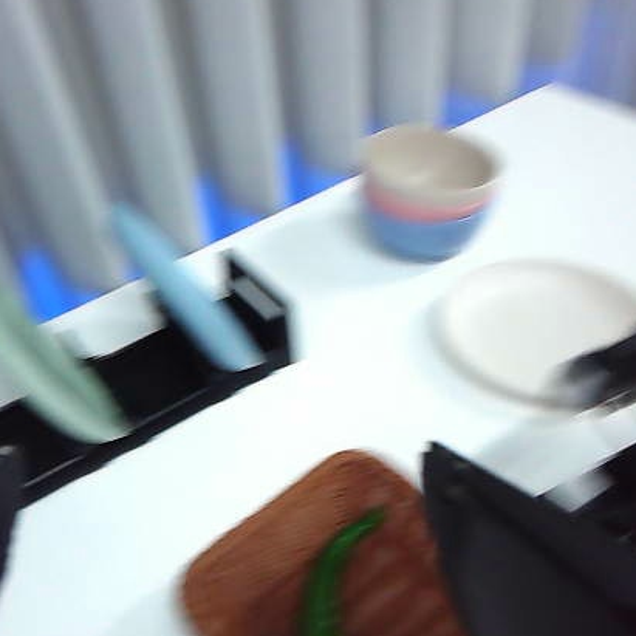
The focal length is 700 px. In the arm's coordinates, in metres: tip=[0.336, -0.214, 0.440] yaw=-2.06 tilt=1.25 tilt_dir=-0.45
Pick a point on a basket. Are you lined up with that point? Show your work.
Basket: at (249, 605)
Going straight down, the gripper lands: below the image
Offset right in the image ≈ -0.028 m
Offset up in the image ≈ 0.193 m
Image right, in the arm's axes = (cos(yaw), sin(yaw)) = (cos(-2.06), sin(-2.06)) = (-0.470, -0.883)
Image up, in the arm's axes = (-sin(yaw), cos(yaw)) = (0.883, -0.470)
Move = offset right × image right + offset up × image up = -0.028 × (-0.470, -0.883) + 0.193 × (0.883, -0.470) = (0.184, -0.066) m
New position = tip + move = (0.336, -0.214) + (0.184, -0.066) = (0.520, -0.280) m
Length of the move = √(0.184² + (-0.066)²) = 0.195 m
Lined up (within 0.02 m)? 0.195 ≥ 0.02, so no
